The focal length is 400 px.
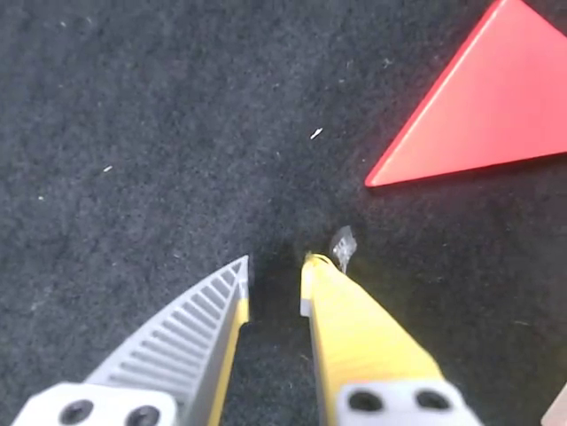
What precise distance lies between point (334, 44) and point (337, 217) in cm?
5.4

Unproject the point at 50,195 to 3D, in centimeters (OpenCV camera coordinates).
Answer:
(-7.3, -0.4, 13.1)

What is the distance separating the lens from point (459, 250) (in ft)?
0.439

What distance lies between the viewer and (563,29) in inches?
4.90

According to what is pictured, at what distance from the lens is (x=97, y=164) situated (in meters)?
0.129

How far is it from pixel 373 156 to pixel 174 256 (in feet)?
0.239

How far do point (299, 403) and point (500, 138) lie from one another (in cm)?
10.8

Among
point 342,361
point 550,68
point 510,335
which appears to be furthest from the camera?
point 510,335

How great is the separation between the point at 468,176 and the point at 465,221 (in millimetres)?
15

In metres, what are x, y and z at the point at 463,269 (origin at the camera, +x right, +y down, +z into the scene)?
(0.063, 0.020, 0.135)

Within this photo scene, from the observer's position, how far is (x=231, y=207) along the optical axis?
0.131 m

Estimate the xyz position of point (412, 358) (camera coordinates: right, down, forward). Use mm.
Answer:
(30, 32, 87)

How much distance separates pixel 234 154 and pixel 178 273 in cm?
4.4

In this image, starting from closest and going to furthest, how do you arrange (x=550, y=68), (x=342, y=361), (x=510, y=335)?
(x=342, y=361), (x=550, y=68), (x=510, y=335)

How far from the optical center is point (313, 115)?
0.127m

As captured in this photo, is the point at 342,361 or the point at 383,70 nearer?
the point at 342,361

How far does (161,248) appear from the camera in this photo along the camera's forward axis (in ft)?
0.437

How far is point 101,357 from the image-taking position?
0.139 m

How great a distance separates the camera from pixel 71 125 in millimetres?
128

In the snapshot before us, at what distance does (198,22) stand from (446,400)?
117mm

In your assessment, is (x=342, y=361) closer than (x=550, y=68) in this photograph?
Yes

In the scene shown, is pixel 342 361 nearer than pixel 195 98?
Yes

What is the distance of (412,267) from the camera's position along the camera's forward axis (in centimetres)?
13.5
